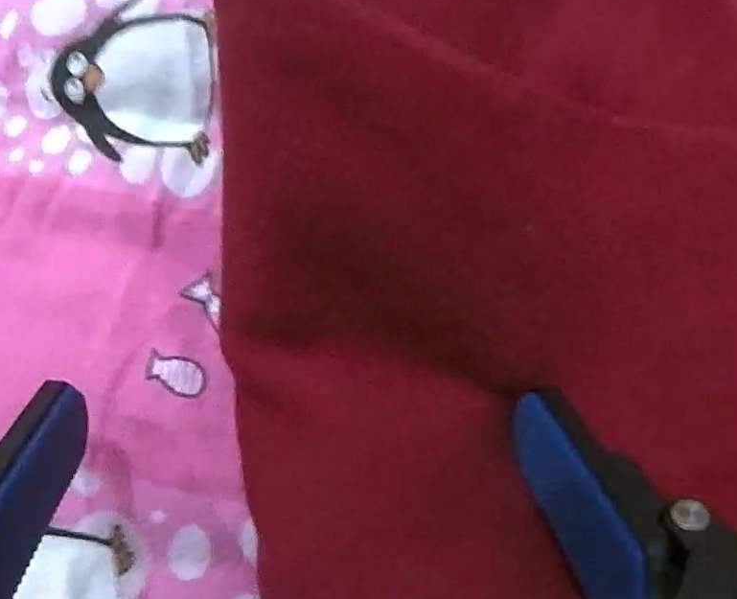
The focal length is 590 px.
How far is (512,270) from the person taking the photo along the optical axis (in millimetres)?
116

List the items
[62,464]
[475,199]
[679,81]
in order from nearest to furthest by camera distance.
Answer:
1. [62,464]
2. [475,199]
3. [679,81]

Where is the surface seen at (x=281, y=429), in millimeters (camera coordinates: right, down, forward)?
(-18, 27, 119)

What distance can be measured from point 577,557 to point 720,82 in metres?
0.13

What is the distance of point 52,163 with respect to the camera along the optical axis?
141mm

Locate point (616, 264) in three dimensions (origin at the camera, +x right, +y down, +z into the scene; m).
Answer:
(0.053, -0.006, 0.117)

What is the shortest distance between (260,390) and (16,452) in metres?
0.05

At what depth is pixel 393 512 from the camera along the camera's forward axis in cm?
11.0

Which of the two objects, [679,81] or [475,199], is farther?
[679,81]

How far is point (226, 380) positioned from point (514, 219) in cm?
7.4

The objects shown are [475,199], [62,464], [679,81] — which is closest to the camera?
[62,464]

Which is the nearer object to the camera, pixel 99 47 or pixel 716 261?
pixel 716 261

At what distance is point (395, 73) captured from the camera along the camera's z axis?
0.367 feet

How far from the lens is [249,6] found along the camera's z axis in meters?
0.11

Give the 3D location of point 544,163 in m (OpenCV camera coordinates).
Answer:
(0.038, -0.028, 0.118)

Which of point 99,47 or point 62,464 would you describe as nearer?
point 62,464

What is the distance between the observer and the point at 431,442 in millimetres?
115

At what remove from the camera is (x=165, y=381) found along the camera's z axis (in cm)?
13.0

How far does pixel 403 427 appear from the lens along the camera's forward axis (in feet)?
0.38

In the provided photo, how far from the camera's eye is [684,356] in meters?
0.12

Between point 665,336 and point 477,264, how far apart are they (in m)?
0.05

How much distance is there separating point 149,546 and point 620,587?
0.10m
